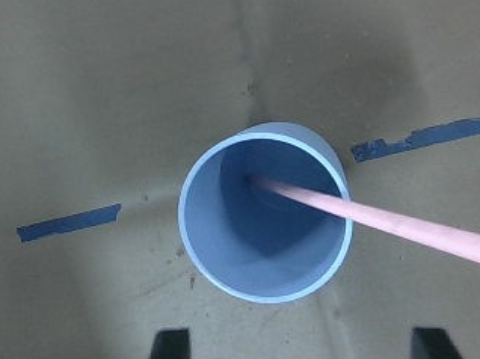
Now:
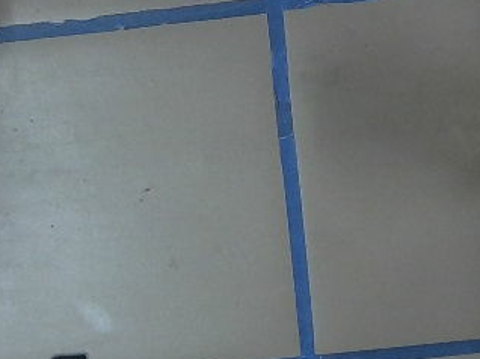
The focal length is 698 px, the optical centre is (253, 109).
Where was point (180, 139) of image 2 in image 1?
out of view
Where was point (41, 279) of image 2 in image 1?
out of view
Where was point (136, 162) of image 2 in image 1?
out of view
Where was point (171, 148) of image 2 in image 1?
out of view
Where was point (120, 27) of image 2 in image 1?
out of view
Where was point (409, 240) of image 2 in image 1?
out of view
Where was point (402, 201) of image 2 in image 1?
out of view
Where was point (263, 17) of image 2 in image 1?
out of view
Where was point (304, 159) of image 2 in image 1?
out of view
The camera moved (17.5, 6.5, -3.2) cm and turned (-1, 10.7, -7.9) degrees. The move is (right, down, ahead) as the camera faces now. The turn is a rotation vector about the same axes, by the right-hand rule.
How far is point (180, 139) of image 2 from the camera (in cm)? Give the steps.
In image 1: out of view, so can't triangulate
Depth by eye ≈ 44.8 cm
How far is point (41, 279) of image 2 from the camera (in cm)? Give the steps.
In image 1: out of view, so can't triangulate
Depth by eye ≈ 46.3 cm
